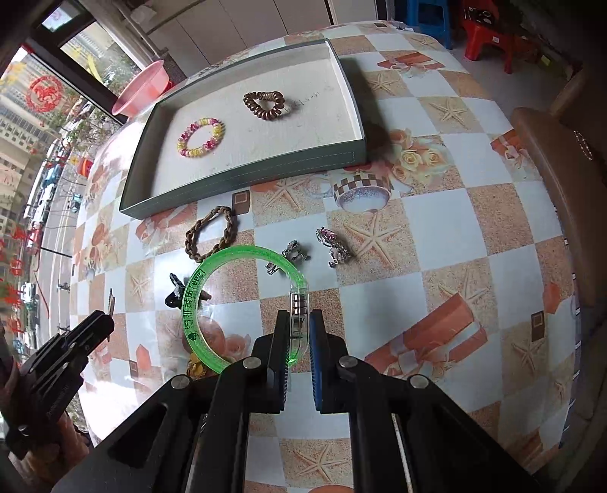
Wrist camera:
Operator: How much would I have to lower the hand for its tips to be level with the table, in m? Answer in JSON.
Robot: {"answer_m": 0.049}
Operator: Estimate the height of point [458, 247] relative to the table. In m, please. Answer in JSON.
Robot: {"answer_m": 0.000}
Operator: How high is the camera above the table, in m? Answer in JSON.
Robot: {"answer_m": 0.179}
